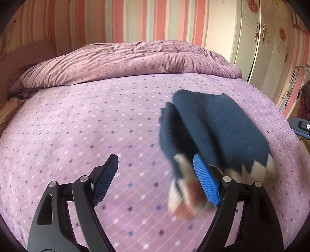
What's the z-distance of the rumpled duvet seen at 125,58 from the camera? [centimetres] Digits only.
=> 59.3
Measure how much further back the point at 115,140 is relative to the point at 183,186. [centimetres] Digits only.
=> 15.3
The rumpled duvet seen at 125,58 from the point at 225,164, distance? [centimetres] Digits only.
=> 67.6
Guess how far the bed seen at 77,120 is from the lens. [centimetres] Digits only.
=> 34.8
